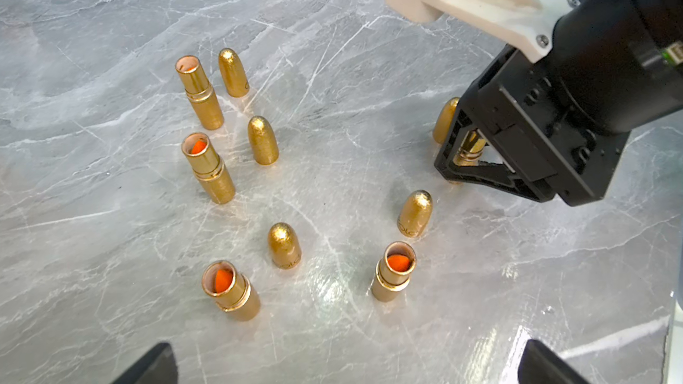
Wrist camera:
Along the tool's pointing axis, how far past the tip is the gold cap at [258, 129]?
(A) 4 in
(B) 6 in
(B) 6 in
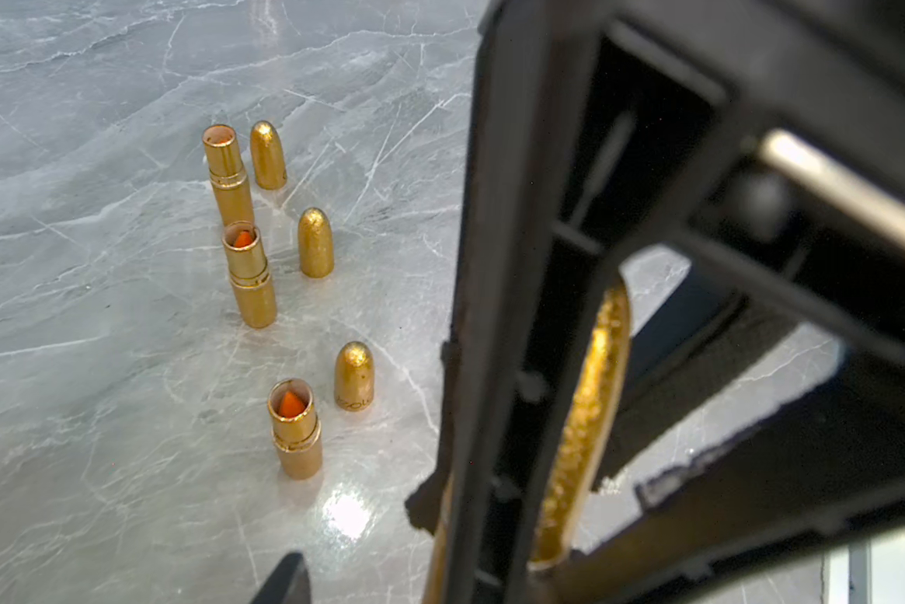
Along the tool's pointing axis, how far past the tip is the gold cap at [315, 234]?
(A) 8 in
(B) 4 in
(A) 8 in
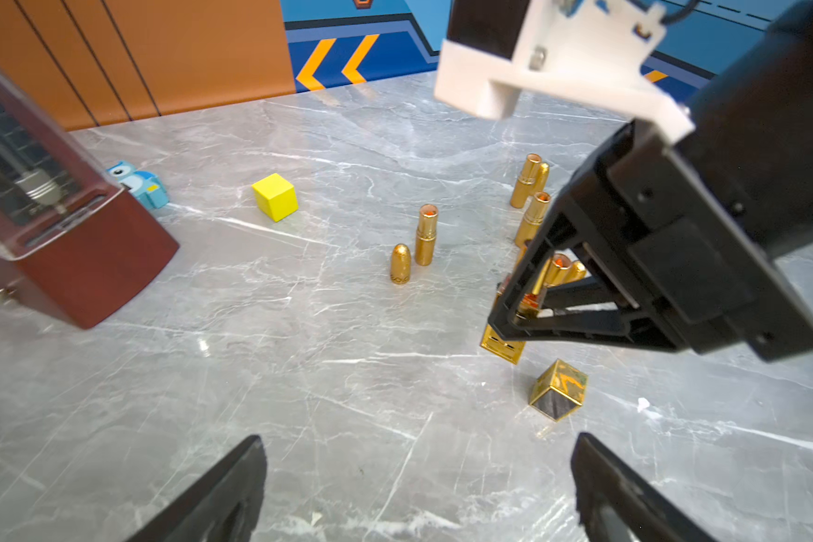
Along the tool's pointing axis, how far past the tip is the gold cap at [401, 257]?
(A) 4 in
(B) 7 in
(B) 7 in
